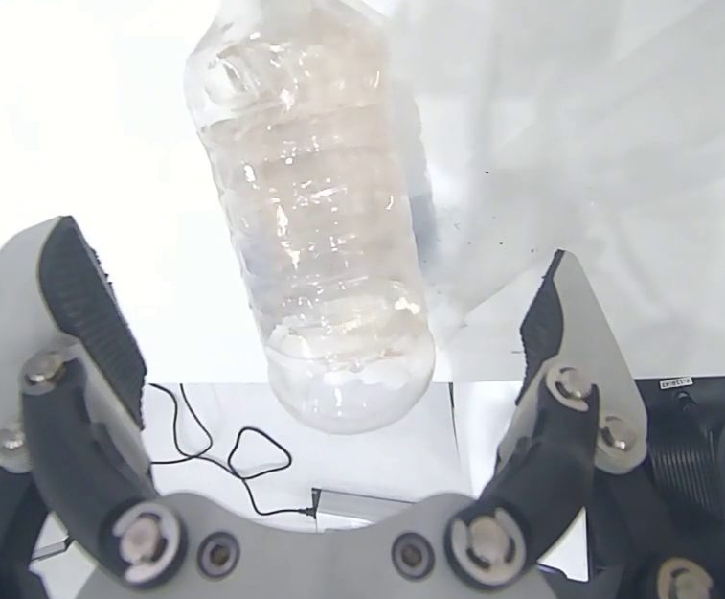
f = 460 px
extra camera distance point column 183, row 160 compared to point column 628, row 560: 114 mm
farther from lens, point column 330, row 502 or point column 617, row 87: point column 330, row 502
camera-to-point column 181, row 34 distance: 162 mm
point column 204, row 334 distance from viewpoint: 241 mm
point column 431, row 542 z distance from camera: 64 mm
